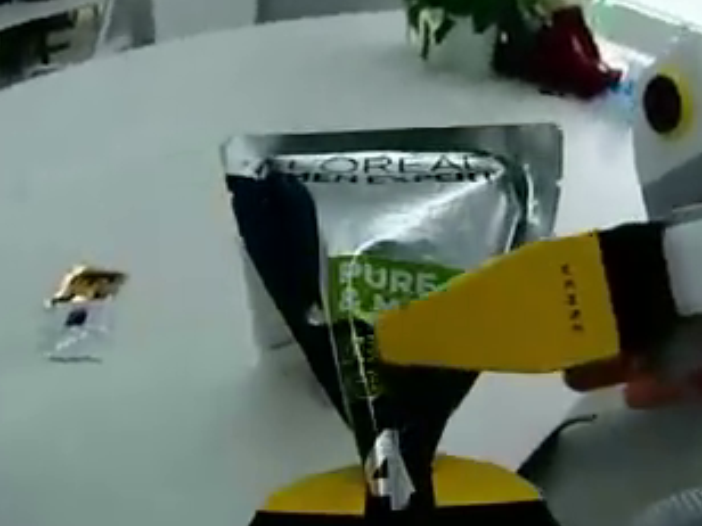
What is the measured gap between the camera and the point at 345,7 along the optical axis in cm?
303.4

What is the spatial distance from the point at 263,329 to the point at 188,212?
0.779 ft

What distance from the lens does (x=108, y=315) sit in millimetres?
382

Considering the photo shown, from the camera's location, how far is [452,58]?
971 millimetres

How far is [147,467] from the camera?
283 millimetres

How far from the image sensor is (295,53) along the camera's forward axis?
100.4 centimetres

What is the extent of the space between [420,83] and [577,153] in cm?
34.2

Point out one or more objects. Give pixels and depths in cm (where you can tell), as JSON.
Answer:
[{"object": "silver sachet", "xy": [386, 237], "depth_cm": 12.3}, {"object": "small gold-and-clear packet", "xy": [83, 310]}]

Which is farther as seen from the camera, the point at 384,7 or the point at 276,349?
the point at 384,7

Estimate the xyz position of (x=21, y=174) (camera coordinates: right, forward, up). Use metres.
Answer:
(-0.473, 0.563, 0.118)

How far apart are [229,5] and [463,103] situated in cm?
252.8

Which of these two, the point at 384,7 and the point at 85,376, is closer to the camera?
the point at 85,376

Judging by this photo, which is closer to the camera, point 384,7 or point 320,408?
point 320,408

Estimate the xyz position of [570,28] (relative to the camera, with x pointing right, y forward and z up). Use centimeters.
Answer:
(46.5, 86.2, 49.8)

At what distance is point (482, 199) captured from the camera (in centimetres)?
13.0

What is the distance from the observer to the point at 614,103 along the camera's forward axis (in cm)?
85.4

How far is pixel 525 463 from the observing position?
0.297m

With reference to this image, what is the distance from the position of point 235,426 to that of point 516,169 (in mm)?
263
